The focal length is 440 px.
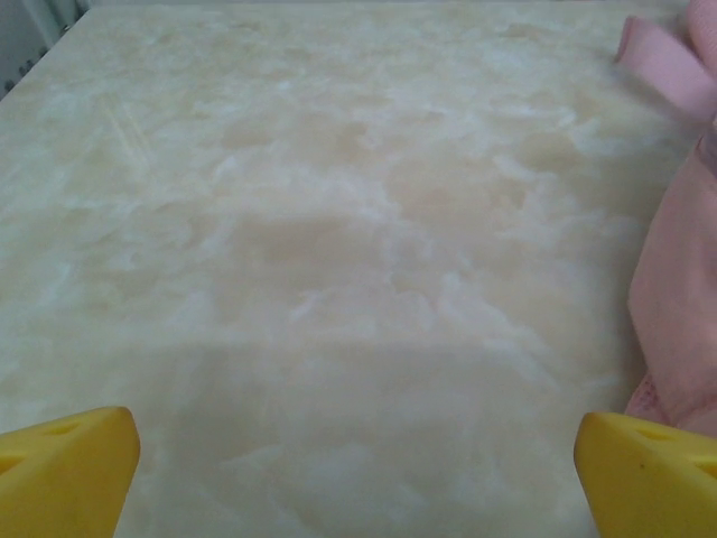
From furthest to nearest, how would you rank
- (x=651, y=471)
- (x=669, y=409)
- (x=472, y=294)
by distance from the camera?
(x=472, y=294) > (x=669, y=409) > (x=651, y=471)

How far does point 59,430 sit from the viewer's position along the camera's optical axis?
80mm

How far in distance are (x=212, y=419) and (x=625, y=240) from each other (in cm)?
19.7

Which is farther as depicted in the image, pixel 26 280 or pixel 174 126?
pixel 174 126

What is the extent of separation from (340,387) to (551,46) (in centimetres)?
29.8

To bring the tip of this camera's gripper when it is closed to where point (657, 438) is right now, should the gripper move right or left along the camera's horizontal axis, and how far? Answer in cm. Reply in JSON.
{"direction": "right", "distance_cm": 5.4}

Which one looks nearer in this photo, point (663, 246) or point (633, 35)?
point (663, 246)

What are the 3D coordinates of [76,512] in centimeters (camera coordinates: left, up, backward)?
(4.8, -4.2, -7.6)

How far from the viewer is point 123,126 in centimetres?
27.9

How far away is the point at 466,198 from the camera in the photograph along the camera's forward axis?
0.738ft

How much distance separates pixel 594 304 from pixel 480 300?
0.156ft

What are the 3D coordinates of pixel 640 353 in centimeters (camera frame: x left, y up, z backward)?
(-11.2, -3.1, -17.0)

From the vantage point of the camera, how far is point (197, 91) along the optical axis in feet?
0.984

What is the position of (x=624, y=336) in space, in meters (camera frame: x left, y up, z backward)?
(-0.109, -0.026, -0.174)

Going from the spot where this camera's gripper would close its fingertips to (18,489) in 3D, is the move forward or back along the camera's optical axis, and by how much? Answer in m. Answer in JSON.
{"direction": "back", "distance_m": 0.030}

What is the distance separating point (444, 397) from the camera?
0.162 metres

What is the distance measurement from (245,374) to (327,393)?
1.30 inches

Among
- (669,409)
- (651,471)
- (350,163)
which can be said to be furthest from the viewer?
(350,163)

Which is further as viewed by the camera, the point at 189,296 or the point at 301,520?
the point at 189,296

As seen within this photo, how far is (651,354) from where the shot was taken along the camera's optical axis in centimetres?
15.0

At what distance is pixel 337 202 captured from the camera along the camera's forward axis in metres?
0.228

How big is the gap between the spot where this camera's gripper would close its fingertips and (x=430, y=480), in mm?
67

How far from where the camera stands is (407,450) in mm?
152

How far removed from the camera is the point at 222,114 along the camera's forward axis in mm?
281

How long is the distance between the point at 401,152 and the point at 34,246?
19.7 centimetres

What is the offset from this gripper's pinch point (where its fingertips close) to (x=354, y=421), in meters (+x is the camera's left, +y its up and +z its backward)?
(0.000, -0.019, -0.064)

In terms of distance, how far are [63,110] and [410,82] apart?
0.234 m
